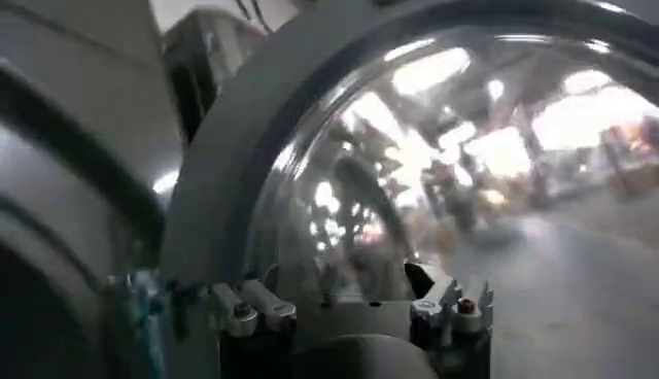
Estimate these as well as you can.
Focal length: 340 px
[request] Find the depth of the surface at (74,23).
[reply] 32.5 cm, roughly.
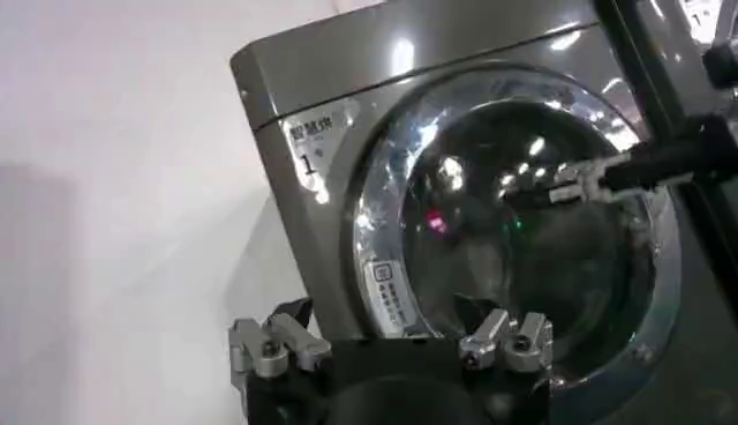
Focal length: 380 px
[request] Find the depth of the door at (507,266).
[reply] 63.9 cm, roughly.
